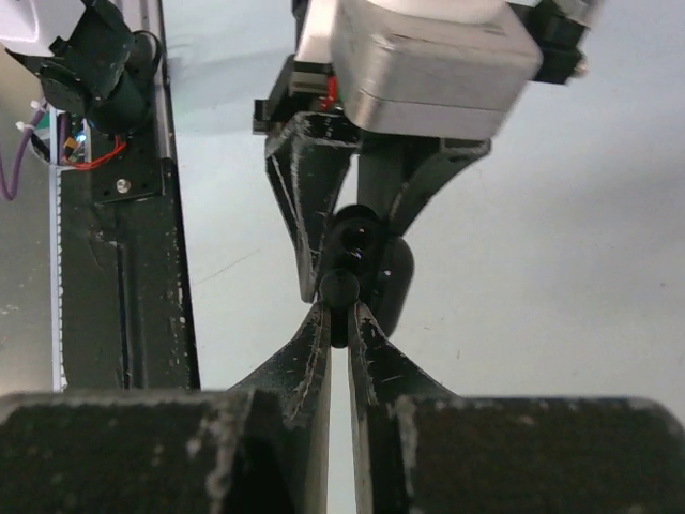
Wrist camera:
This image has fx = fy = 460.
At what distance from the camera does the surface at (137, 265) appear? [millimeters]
457mm
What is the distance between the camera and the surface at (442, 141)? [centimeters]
16.5cm
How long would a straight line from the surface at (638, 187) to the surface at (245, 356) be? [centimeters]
43.0cm
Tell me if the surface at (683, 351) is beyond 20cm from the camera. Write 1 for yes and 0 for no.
1
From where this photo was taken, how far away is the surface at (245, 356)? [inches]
17.1in
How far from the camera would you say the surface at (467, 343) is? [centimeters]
43.3cm
